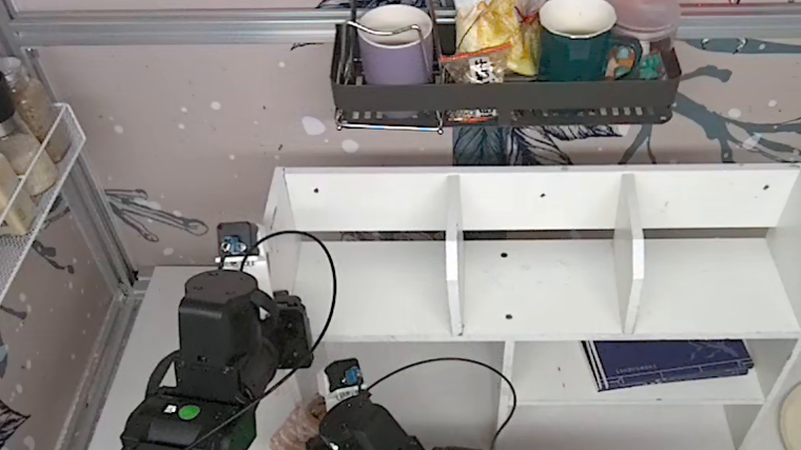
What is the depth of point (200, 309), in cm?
58.2
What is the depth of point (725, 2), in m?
0.970
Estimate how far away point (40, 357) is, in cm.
104.7
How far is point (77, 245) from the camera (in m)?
1.161
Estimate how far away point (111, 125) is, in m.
1.080
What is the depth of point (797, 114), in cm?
110.9
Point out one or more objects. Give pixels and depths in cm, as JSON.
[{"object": "pink lidded jar", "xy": [648, 17], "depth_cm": 85.7}, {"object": "lilac mug", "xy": [395, 39], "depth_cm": 81.6}, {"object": "dark blue book", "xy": [614, 360], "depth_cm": 92.5}, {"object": "green mug", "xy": [578, 39], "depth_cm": 80.9}]
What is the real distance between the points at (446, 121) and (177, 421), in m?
0.490
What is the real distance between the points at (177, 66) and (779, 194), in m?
0.780
